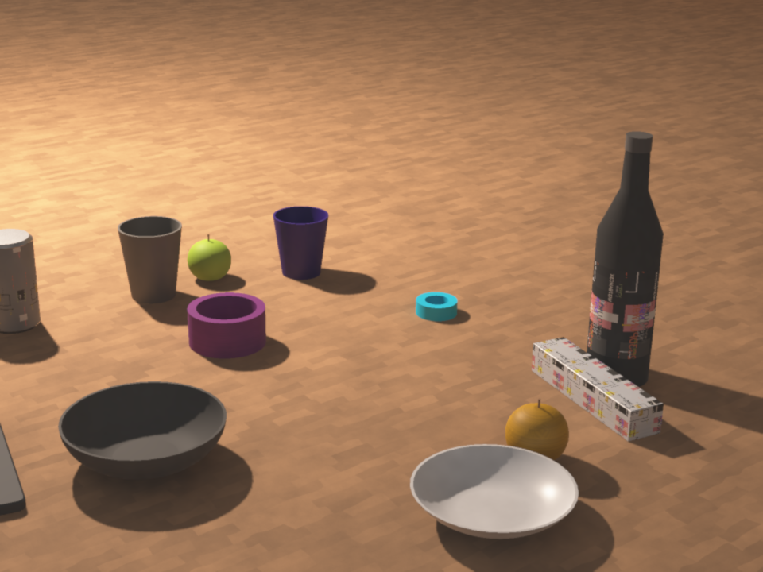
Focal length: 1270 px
the point at column 753, row 444-the cup at column 300, row 240 closer to camera: The point at column 753, row 444.
the bottle at column 627, row 270 camera distance: 4.8 feet.
the point at column 621, row 358 distance from viewpoint: 4.9 feet.
